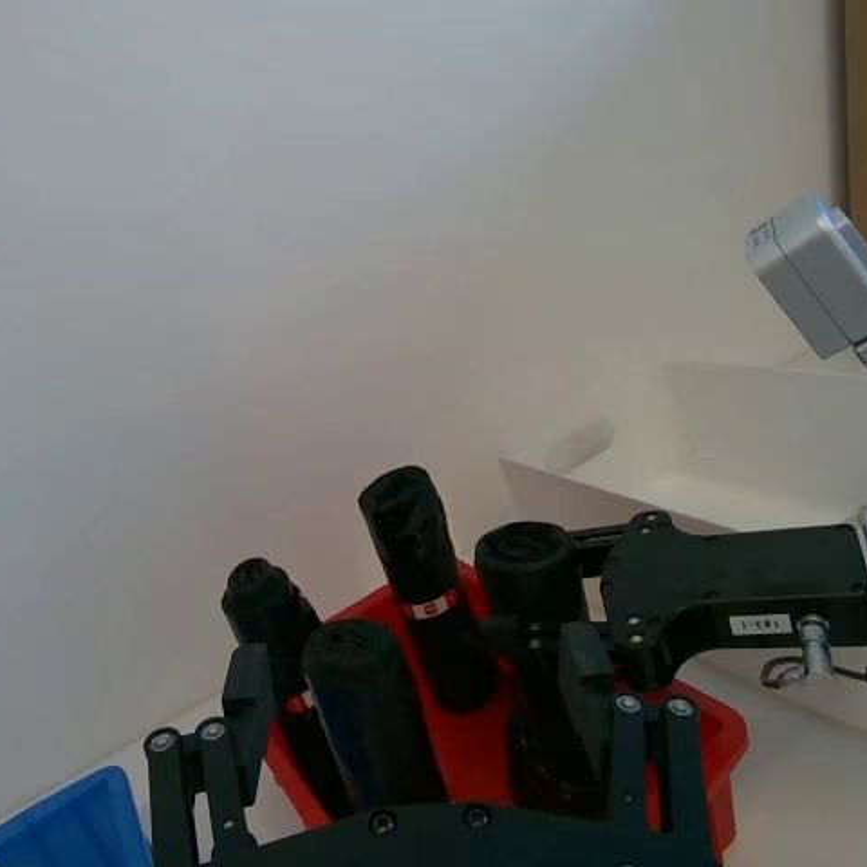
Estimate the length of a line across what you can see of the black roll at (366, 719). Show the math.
Actual size ≈ 3.9 cm
Opposite edges: (325, 734), (417, 701)
Size in pixels = √((417 − 325)² + (734 − 701)²) = 98 px
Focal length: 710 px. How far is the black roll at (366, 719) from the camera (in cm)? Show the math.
Depth = focal length × actual size ÷ size in pixels = 710 × 3.9 ÷ 98 = 28.3 cm
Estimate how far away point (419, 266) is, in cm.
56.4
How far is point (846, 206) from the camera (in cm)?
81.5
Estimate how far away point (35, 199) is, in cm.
42.8
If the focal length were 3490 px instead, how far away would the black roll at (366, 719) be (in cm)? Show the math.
Depth = focal length × actual size ÷ size in pixels = 3490 × 3.9 ÷ 98 = 138.9 cm
